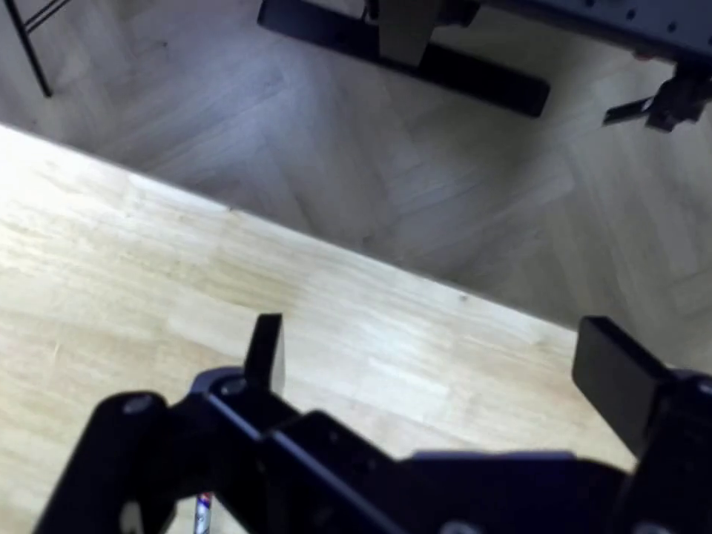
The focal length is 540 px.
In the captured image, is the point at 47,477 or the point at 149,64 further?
the point at 149,64

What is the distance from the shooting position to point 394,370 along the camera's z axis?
20.73 inches

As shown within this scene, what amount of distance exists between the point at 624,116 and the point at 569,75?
0.628m

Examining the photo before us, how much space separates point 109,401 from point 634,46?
466 mm

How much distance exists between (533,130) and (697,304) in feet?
1.669

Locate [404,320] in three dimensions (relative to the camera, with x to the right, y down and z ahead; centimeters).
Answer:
(4.5, 5.1, 51.7)

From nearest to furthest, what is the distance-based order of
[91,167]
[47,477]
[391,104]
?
[91,167] < [47,477] < [391,104]

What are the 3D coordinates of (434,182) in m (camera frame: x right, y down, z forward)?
(0.168, -0.180, 1.174)

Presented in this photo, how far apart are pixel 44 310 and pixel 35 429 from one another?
5.16 inches

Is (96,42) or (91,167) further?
(96,42)

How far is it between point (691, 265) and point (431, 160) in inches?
23.12

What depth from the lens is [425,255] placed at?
119.9cm

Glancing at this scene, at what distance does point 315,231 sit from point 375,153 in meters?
0.214

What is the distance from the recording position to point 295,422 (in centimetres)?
9.5

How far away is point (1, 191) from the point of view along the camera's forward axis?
1.671 feet

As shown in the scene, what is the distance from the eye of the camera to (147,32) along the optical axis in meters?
1.154

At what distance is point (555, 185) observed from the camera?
116.4 centimetres

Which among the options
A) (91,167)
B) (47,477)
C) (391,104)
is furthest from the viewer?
(391,104)

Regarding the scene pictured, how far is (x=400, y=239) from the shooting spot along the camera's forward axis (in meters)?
1.196

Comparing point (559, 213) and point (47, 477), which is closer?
point (47, 477)

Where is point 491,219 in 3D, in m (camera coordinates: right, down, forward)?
(0.288, -0.101, 1.181)

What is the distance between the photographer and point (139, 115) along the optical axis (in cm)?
118.2

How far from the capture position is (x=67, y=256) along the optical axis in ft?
1.701
